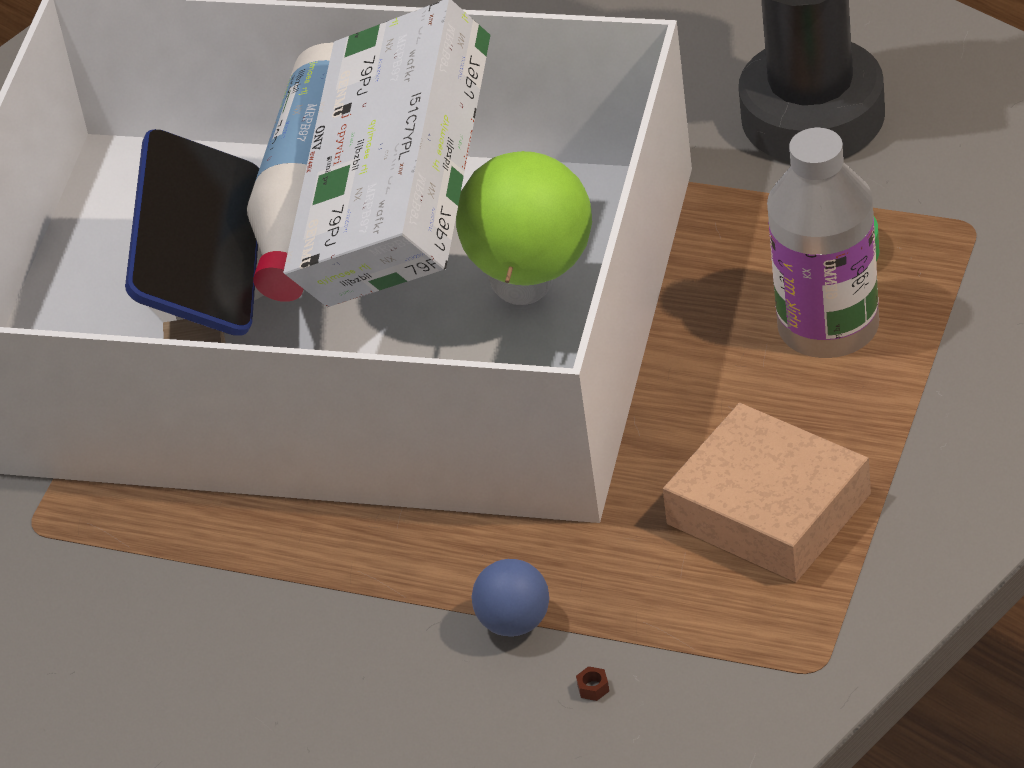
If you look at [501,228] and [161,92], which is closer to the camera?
[501,228]

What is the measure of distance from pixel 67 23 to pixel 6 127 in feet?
0.35

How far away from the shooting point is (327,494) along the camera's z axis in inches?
83.06

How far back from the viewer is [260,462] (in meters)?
2.10

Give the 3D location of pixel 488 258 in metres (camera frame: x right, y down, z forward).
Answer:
(-0.014, -0.073, 2.125)

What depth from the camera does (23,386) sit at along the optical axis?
209.7 centimetres

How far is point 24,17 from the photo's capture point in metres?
3.52

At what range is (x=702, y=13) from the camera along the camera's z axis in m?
2.38

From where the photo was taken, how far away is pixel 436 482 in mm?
2082

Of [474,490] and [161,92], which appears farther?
[161,92]

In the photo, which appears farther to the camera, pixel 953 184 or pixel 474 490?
pixel 953 184

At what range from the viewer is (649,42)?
220.6cm

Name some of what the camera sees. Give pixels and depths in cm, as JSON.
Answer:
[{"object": "box", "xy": [388, 154], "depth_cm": 209.0}, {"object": "nut", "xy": [591, 677], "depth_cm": 199.4}]

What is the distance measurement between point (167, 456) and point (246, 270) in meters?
0.12

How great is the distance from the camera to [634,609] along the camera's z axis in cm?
202.9

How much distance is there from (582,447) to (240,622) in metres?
0.22

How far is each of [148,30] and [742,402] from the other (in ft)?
1.50

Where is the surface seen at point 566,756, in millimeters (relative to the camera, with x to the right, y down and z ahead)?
(29, 200, 1962)
